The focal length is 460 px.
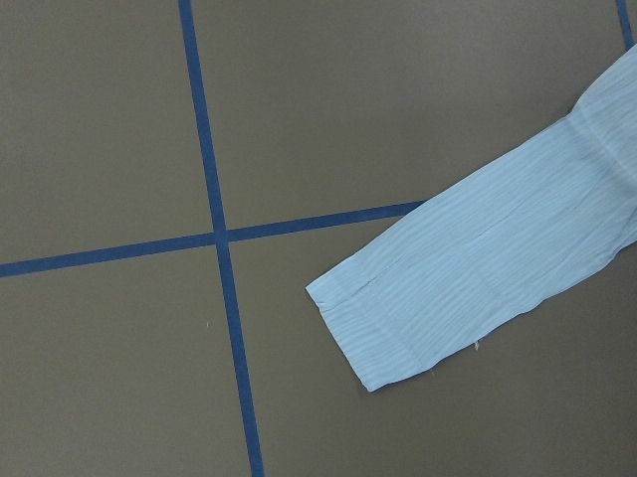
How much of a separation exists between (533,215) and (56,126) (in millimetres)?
401

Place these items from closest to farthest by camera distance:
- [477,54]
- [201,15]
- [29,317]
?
[29,317] < [201,15] < [477,54]

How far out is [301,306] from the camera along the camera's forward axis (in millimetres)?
375

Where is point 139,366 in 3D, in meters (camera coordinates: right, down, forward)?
(-0.138, 0.096, 0.356)

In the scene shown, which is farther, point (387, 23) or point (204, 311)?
point (387, 23)

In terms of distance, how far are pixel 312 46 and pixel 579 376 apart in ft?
1.201

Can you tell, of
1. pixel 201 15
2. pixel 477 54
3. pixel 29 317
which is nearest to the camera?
pixel 29 317

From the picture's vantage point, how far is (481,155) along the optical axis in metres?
0.405

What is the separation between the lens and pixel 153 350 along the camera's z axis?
35.8 centimetres

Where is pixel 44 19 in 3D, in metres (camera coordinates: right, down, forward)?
(-0.218, -0.176, 0.365)

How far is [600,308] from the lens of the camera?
1.340 feet

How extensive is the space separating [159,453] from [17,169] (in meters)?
0.244

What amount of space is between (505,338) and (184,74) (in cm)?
34.7

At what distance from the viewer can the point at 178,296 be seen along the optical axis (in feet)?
1.192

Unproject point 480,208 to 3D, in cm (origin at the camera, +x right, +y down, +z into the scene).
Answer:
(13.9, -2.9, 39.9)

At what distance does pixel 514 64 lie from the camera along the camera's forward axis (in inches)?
16.34

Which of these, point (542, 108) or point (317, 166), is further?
point (542, 108)

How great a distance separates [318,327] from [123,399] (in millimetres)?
159

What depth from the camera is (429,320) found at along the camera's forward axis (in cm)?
38.6

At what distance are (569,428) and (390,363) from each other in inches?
6.69

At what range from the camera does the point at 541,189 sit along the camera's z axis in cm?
40.9

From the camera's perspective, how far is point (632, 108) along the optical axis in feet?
1.397
